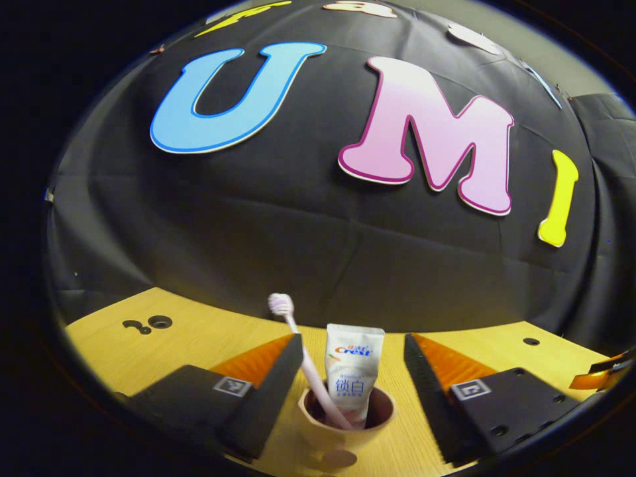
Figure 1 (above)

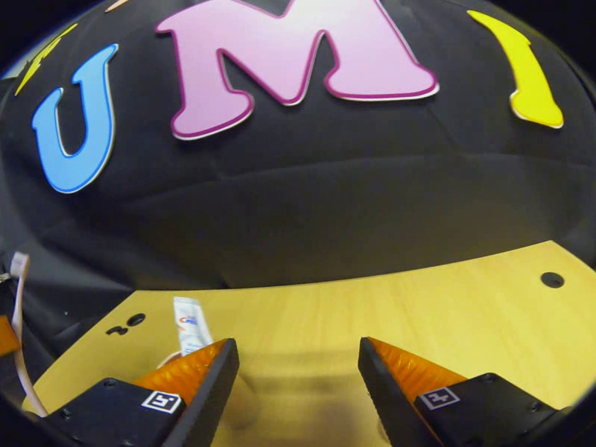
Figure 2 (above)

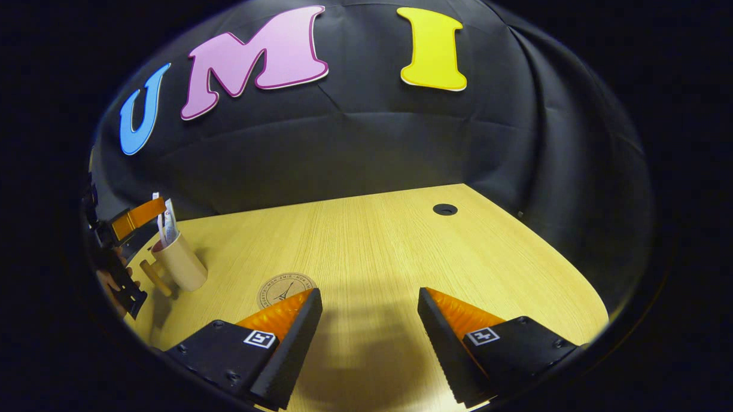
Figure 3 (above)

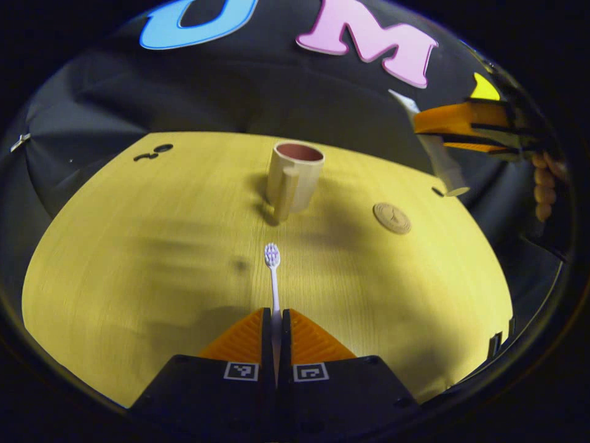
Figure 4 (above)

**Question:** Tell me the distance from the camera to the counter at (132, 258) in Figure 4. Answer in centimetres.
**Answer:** 18.4 cm.

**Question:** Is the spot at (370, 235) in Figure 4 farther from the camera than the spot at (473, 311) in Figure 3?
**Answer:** Yep.

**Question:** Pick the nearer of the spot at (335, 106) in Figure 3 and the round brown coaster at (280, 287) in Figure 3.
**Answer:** The round brown coaster at (280, 287) in Figure 3.

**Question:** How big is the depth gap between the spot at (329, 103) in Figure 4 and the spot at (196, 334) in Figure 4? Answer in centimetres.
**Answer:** 26.1 cm.

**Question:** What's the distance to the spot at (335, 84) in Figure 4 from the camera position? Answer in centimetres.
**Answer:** 35.5 cm.

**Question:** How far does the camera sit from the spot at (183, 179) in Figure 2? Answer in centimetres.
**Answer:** 33.0 cm.

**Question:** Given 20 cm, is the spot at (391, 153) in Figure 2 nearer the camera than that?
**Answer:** Nope.

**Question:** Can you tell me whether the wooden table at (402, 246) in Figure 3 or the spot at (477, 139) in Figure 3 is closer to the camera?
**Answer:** The wooden table at (402, 246) in Figure 3.

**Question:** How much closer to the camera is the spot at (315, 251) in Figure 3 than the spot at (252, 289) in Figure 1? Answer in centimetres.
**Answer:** 5.8 cm.

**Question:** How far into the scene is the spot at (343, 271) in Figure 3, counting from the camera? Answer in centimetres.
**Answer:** 26.0 cm.

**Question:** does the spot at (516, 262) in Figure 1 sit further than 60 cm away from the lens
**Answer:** Nope.

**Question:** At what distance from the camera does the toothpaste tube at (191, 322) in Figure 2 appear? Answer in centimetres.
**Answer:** 18.4 cm.

